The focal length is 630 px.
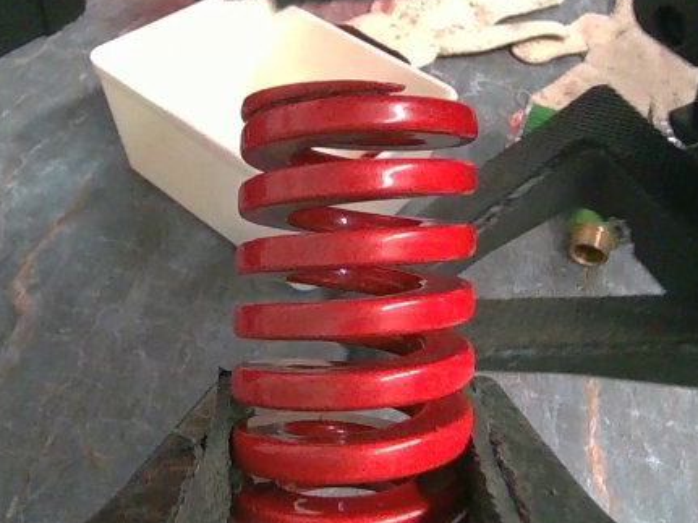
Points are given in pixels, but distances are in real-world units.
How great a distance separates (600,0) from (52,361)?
54.3 cm

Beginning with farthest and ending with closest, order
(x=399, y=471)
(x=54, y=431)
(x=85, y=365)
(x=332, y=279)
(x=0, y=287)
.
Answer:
(x=0, y=287) > (x=85, y=365) > (x=54, y=431) > (x=332, y=279) > (x=399, y=471)

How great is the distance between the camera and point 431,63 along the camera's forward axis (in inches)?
18.45

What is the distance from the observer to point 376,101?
85mm

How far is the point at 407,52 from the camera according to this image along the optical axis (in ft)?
1.525

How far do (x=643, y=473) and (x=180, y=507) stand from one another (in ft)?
0.851

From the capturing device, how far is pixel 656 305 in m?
0.106

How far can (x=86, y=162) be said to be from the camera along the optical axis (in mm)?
362

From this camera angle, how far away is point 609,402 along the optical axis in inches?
11.55

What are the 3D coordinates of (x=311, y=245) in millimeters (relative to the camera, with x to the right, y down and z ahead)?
(-5, -2, 85)

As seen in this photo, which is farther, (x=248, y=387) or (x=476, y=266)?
(x=476, y=266)

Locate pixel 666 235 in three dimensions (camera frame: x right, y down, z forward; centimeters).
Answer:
(5.8, -0.5, 11.5)

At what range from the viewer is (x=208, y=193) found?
1.004 feet

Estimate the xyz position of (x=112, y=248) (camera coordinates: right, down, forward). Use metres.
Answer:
(-0.120, -0.007, 0.323)

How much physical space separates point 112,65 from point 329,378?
11.50 inches

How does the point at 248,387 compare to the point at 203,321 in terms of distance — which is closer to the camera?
the point at 248,387

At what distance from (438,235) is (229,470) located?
40mm

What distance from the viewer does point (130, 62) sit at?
0.329 meters

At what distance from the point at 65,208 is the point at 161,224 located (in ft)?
0.172

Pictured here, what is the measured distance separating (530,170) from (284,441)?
8.0cm

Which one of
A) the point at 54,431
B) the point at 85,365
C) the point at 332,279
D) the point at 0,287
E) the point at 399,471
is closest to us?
the point at 399,471

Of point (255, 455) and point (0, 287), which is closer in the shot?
point (255, 455)

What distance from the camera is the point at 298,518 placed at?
78 millimetres
